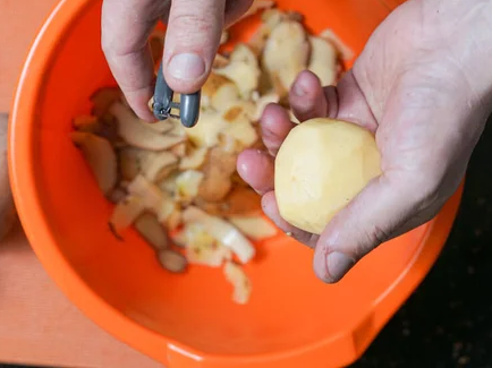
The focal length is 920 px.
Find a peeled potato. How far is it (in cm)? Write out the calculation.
Pixel: (322, 170)
Edges: (285, 219), (358, 126)
Size in pixels = sqrt((358 - 285)**2 + (219 - 126)**2) = 118 px
Physical size ~ 6.6 cm
Distance from the camera = focal length * physical size / size in pixels = 920 * 6.6 / 118 = 51.5 cm
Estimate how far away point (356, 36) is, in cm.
65.2
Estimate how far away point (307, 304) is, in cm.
62.9
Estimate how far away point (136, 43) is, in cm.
53.3
